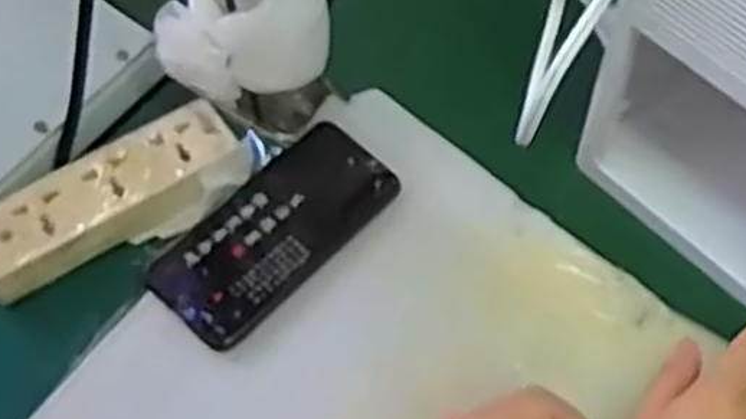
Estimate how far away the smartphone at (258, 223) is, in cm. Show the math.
Opposite edges: (181, 319), (365, 148)
Physical size across the line of sight: about 15.8 cm
Size in the image = sqrt((365 - 181)^2 + (319 - 148)^2) = 251 px
Focal length: about 980 px
Depth = focal length * physical size / size in the image = 980 * 15.8 / 251 = 61.7 cm
